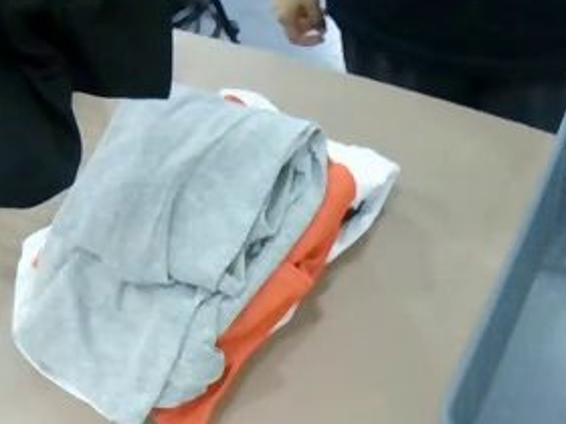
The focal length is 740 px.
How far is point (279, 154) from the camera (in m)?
0.485
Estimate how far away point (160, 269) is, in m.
0.486
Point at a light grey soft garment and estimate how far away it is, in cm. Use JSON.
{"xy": [203, 186], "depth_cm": 49.1}
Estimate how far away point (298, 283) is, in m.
0.512
